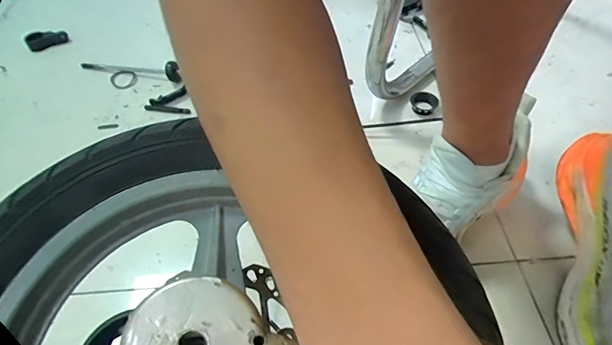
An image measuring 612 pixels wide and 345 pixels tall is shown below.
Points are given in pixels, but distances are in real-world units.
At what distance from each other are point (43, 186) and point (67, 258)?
0.040 meters

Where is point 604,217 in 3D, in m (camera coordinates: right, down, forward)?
(0.286, 0.043, 0.396)

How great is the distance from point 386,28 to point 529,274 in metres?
0.327

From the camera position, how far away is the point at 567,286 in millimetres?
421

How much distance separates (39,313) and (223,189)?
112mm

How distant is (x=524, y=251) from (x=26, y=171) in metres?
0.701

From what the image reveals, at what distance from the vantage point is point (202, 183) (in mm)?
237

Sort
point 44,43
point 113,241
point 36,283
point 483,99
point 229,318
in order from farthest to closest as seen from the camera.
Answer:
point 44,43 → point 483,99 → point 113,241 → point 36,283 → point 229,318

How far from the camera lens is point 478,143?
0.367m

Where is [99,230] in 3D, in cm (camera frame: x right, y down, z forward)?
(-11.2, 3.2, 22.4)

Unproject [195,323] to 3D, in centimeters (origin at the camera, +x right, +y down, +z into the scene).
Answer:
(-4.3, 5.9, 16.2)

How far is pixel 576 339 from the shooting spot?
15.22 inches

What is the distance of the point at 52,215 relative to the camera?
0.217m

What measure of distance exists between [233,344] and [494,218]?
428 millimetres

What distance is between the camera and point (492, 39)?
0.261 metres

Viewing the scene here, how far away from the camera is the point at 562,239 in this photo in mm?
477

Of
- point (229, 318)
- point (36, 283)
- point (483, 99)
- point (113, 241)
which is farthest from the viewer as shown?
point (483, 99)

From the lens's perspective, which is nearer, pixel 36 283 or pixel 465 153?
pixel 36 283

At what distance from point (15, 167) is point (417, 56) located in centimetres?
71.1

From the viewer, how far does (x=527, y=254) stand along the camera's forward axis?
0.473m

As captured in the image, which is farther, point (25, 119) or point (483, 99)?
point (25, 119)

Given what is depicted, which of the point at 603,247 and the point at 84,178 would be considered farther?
the point at 603,247

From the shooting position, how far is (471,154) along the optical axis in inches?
14.95
